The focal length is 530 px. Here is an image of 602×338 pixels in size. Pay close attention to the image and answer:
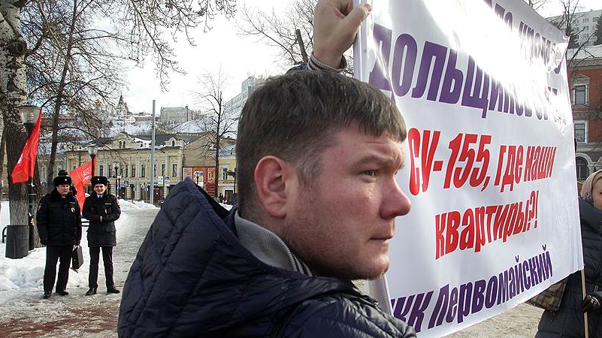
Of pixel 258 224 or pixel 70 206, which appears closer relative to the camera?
pixel 258 224

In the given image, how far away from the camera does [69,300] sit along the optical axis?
26.6ft

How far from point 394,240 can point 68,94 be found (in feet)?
60.1

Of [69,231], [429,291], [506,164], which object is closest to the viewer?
[429,291]

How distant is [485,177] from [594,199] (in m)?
1.91

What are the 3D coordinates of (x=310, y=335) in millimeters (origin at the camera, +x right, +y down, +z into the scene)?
(14, 252, 793)

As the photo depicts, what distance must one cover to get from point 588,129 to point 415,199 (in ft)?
161

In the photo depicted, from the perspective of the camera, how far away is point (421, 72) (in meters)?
1.70

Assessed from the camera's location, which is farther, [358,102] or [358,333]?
[358,102]

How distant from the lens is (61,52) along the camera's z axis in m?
13.2

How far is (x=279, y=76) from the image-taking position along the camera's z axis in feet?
3.46

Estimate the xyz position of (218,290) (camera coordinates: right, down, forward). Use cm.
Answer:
(-13, 20, 86)

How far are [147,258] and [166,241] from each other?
0.23 ft

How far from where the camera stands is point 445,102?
1.80m

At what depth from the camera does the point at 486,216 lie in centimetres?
198

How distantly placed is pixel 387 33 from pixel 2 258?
1128cm

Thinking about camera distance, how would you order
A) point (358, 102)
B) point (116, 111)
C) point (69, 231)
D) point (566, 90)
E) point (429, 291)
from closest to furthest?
point (358, 102)
point (429, 291)
point (566, 90)
point (69, 231)
point (116, 111)

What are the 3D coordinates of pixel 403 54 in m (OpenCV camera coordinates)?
(0.32, -0.36, 1.65)

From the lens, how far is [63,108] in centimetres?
1946

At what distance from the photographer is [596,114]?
109 ft

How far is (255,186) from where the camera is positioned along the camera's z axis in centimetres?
97

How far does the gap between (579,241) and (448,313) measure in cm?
151

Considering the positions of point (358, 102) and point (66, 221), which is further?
point (66, 221)
